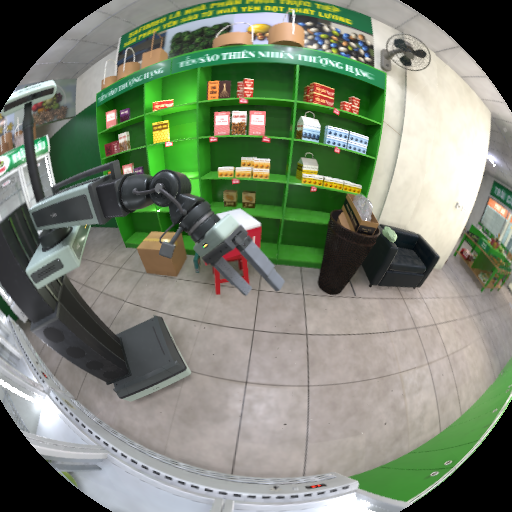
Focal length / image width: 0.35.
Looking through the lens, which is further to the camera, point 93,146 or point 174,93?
point 93,146

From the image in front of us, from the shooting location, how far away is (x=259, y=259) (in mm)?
287

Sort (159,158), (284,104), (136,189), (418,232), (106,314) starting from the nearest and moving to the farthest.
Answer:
(136,189) < (284,104) < (106,314) < (159,158) < (418,232)

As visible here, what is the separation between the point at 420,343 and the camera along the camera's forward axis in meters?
1.113

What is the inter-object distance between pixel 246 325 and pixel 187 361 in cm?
57.3

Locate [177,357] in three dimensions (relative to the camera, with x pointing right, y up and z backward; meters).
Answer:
(-0.503, -0.651, -0.928)

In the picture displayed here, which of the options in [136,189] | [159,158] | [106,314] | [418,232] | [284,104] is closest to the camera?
[136,189]

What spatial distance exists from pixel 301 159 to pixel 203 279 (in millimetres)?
1537

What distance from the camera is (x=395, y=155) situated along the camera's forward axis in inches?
50.75

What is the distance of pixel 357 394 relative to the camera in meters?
0.885

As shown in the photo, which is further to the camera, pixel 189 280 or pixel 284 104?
pixel 189 280

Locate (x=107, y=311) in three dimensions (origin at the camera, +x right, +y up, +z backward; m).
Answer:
(-1.535, -0.574, -1.310)

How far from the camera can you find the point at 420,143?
3.510 ft

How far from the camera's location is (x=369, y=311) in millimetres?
1507

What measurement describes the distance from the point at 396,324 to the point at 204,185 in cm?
245.7

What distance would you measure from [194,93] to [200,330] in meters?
2.260

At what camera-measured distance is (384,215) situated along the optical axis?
1719mm

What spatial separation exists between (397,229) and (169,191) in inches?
94.25

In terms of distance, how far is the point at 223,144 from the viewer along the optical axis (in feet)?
4.984

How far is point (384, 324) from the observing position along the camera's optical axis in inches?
53.78

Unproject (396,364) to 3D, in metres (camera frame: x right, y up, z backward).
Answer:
(1.258, -0.971, -1.012)

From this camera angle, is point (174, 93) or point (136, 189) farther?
point (174, 93)

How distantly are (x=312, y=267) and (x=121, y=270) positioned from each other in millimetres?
2382
